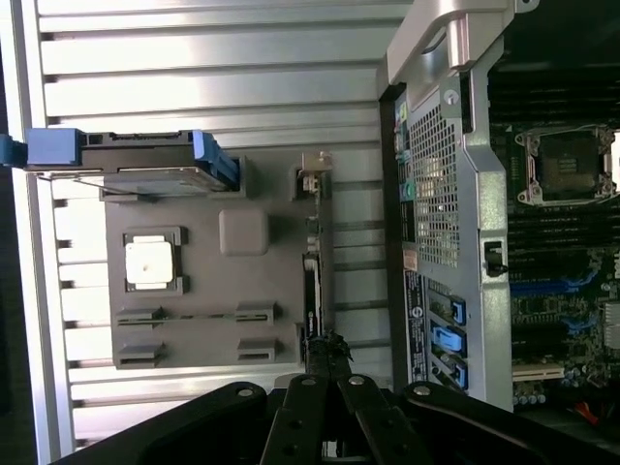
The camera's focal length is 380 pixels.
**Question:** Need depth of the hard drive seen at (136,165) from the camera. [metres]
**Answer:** approximately 0.217 metres

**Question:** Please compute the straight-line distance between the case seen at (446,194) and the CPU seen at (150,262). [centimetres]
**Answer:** approximately 26.1 centimetres

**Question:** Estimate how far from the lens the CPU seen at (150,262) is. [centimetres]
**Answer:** approximately 35.0 centimetres

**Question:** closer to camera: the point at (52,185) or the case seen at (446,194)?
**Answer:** the case seen at (446,194)

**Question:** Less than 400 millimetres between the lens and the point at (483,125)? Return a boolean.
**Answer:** true

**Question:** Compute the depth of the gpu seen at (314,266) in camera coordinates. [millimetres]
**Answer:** approximately 299 millimetres

